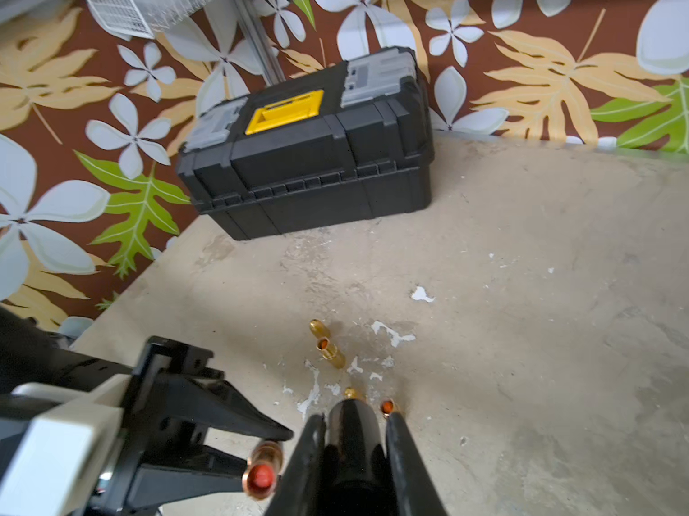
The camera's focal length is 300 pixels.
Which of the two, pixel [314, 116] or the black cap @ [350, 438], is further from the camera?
Pixel [314, 116]
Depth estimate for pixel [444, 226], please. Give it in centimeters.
47.6 cm
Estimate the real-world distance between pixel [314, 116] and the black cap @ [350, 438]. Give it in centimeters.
41.3 cm
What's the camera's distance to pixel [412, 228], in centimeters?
49.5 cm
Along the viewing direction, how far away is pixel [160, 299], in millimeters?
593 mm
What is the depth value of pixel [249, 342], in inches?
18.5 in
